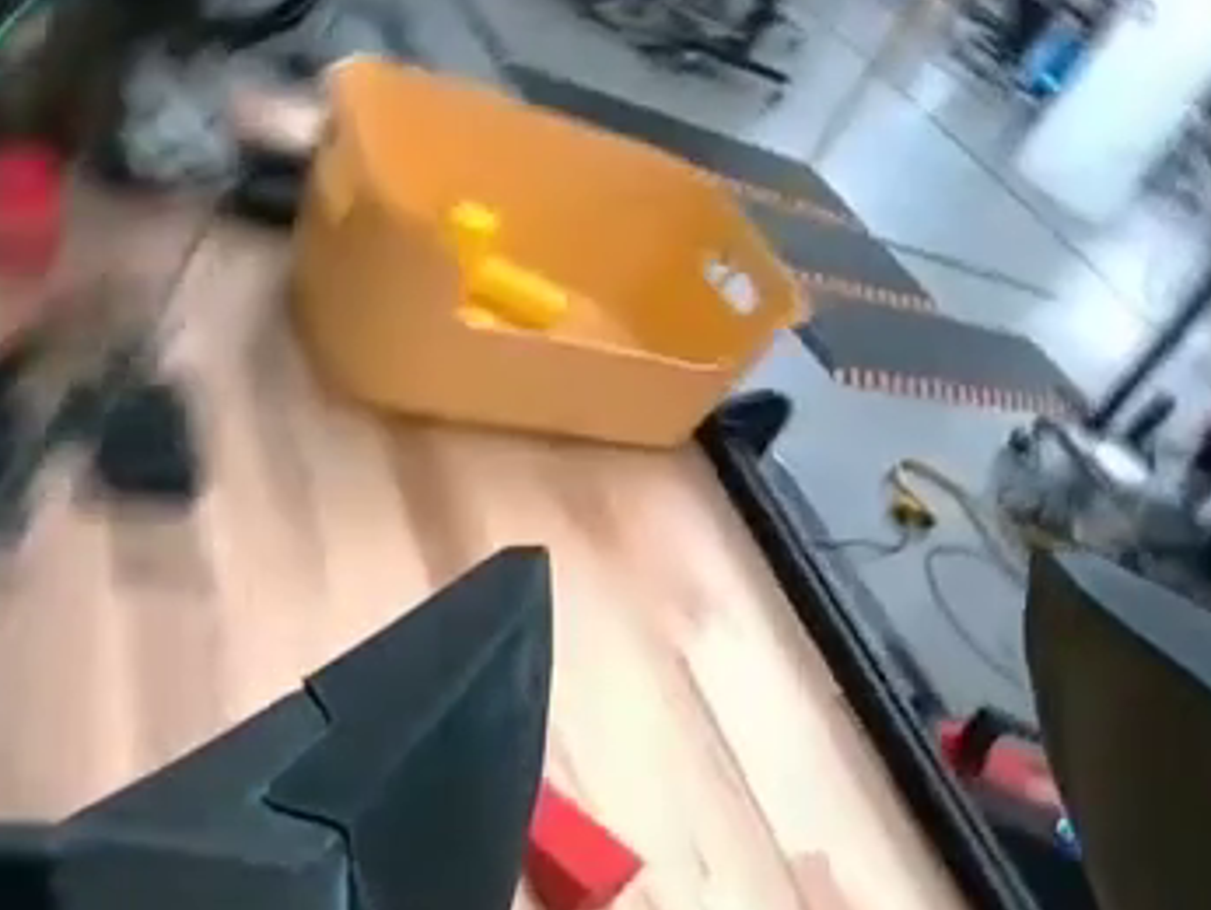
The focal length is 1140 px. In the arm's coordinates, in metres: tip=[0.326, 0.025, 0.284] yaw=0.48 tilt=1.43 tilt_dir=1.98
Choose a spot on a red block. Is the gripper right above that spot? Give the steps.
Red block: at (579, 866)
Going straight down, the gripper lands: below the picture
Offset right in the picture ≈ 0.085 m
Offset up in the picture ≈ 0.195 m
Picture right, in the arm's axes = (cos(yaw), sin(yaw)) = (cos(0.48), sin(0.48)) = (0.887, 0.462)
Picture up, in the arm's axes = (-sin(yaw), cos(yaw)) = (-0.462, 0.887)
Move = offset right × picture right + offset up × picture up = 0.085 × (0.887, 0.462) + 0.195 × (-0.462, 0.887) = (-0.015, 0.212) m
New position = tip + move = (0.326, 0.025) + (-0.015, 0.212) = (0.311, 0.237) m
Length of the move = √((-0.015)² + 0.212²) = 0.213 m
Lined up (within 0.02 m)? 0.213 ≥ 0.02, so no
